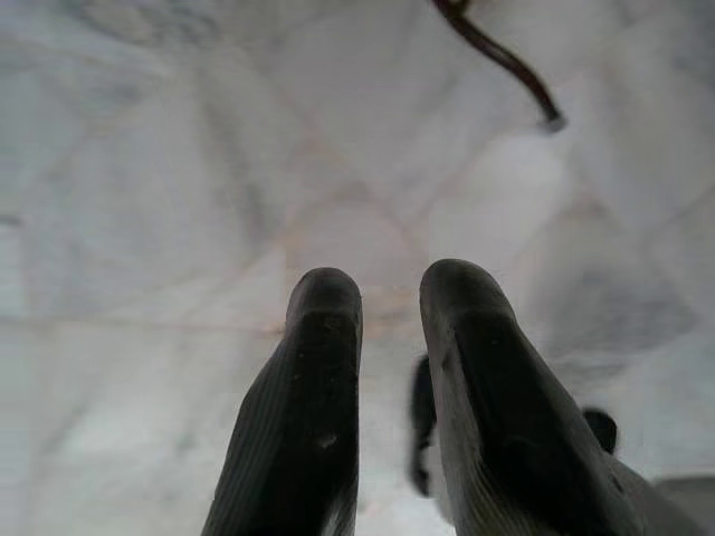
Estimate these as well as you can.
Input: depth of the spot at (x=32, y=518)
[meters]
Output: 0.604 m
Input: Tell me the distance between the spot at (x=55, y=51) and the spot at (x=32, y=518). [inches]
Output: 30.0 in
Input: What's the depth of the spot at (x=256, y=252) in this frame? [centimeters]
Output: 64.5 cm
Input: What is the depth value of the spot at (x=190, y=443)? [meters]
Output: 0.616 m
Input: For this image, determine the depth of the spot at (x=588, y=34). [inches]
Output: 32.2 in
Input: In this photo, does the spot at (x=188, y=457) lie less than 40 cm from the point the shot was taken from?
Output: no
